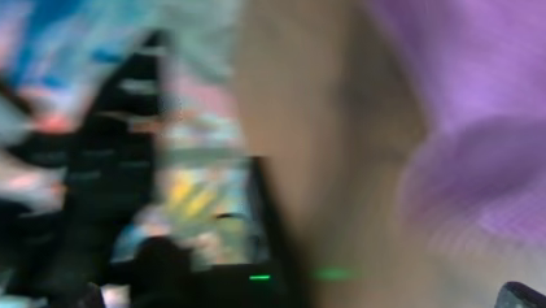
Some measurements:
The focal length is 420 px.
<question>Where along the depth axis is the point at column 209, row 273, counting from the camera?</question>
<answer>408 mm</answer>
<question>Camera distance of the point at column 397, row 256?</question>
<answer>258 mm</answer>
<question>Which of the two, the point at column 202, row 221 or the point at column 353, row 69, is further from the camera?</question>
<answer>The point at column 202, row 221</answer>
<question>Is it the point at column 221, row 104 or the point at column 436, row 290 that's farther from the camera?</question>
<answer>The point at column 221, row 104</answer>
<question>Report the depth value at the point at column 208, row 157.</question>
<answer>1351 mm</answer>
